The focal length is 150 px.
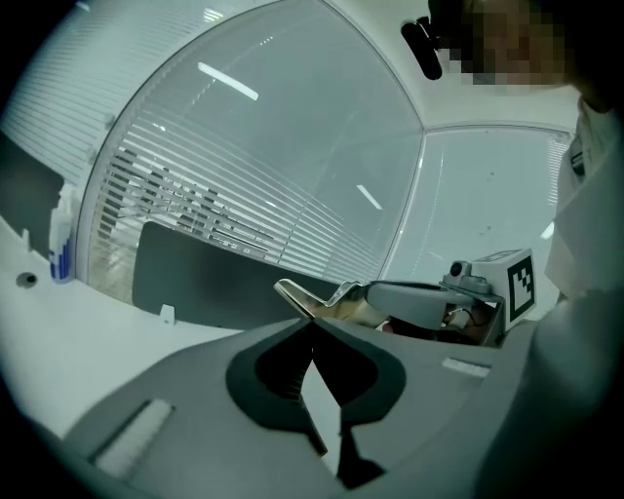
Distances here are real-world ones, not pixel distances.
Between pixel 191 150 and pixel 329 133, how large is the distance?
1.384 ft

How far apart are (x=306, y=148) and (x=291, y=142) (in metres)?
0.055

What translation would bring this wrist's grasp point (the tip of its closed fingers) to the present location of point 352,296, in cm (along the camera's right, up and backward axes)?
(4.1, -0.5, -5.9)

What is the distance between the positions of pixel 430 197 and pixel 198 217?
1092 millimetres

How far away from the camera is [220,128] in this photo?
0.266 meters

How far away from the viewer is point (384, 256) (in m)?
0.800

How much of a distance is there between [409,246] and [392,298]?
791 millimetres

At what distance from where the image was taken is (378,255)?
76.3 centimetres

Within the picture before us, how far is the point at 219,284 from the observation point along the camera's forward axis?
1.086ft

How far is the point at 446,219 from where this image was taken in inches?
24.49

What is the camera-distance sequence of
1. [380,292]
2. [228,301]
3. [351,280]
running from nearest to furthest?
[380,292] → [228,301] → [351,280]

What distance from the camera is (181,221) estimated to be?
27.7 cm

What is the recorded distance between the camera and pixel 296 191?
431mm

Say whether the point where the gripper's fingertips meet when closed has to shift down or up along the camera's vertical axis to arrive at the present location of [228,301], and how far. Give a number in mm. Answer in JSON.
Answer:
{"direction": "down", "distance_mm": 90}

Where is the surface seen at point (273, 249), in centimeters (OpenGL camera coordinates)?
(-11.6, -0.2, -43.6)

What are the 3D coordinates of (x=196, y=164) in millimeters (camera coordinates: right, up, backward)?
(-270, 197, -264)

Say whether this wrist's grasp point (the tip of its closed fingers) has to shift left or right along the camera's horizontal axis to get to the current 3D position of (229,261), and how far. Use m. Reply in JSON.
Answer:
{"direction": "left", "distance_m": 0.210}

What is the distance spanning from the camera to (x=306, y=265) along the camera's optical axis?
520mm

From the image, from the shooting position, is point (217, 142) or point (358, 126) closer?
point (217, 142)

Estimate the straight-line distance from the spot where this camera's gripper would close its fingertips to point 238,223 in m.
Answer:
0.343

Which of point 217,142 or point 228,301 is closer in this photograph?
point 217,142

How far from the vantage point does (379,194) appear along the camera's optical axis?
648 mm

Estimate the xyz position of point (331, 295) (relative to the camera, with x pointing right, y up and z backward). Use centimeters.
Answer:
(7.6, -18.9, -56.5)

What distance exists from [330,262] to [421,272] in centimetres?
51.5

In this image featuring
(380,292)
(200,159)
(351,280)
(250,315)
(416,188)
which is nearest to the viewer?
(380,292)

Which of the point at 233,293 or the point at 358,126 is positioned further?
the point at 358,126

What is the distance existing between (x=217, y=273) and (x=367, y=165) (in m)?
0.672
